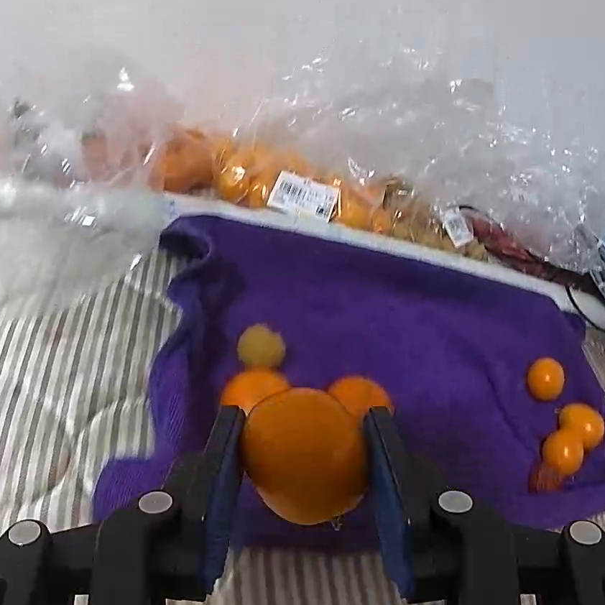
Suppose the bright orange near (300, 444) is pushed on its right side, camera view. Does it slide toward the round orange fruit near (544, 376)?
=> No.
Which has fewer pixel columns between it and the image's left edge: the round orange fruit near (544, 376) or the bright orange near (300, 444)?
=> The bright orange.
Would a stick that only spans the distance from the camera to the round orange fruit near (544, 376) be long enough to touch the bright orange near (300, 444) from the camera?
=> Yes.
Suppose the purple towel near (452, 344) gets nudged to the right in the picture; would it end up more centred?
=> No.
